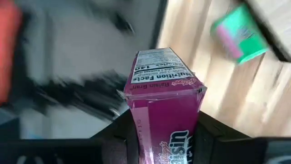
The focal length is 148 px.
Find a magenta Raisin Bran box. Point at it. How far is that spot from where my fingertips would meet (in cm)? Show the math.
Where the fingertips would meet: pixel (163, 107), depth: about 10.9 cm
Magenta Raisin Bran box: pixel (163, 105), depth: about 7.2 cm
Forward = object depth - fingertip depth = 7.2 - 10.9 = -3.7 cm
Right of the fingertips: about -0.3 cm
Down from the fingertips: about -0.7 cm
Total distance = sqrt(forward^2 + right^2 + down^2) = sqrt((-3.7)^2 + (-0.3)^2 + (-0.7)^2) = 3.8 cm
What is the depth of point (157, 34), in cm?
38.1
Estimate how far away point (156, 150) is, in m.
0.08
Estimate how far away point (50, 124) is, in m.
0.61
